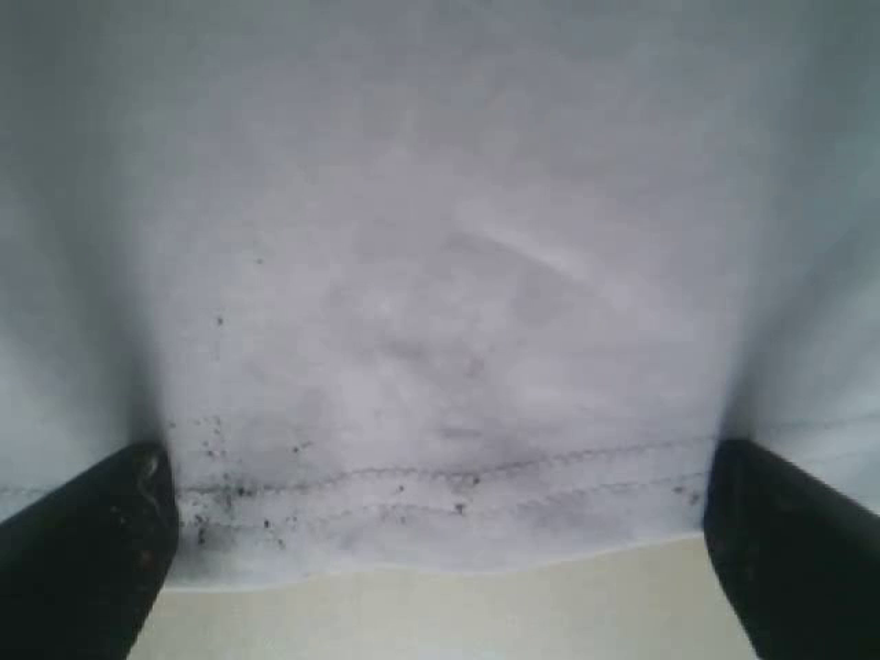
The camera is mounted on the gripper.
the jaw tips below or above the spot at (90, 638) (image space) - above
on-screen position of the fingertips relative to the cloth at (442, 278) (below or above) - below
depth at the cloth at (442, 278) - 11 cm
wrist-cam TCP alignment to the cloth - 0 cm left / 4 cm up
